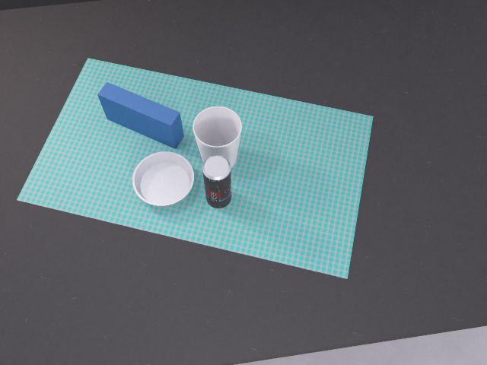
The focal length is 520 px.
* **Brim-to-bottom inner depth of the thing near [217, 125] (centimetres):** 11.9 centimeters
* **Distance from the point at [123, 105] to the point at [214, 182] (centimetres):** 27.7 centimeters
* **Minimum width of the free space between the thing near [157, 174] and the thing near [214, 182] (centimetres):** 2.8 centimeters
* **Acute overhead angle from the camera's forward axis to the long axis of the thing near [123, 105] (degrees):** 65 deg
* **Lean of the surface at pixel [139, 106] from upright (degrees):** 90 deg
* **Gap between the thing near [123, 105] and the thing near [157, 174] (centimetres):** 2.6 centimeters
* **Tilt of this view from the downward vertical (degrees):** 28 deg
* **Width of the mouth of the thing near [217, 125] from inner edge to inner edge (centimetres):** 9.2 centimeters
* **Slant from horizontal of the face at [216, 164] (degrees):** 0 deg
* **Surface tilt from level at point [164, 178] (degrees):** 0 deg
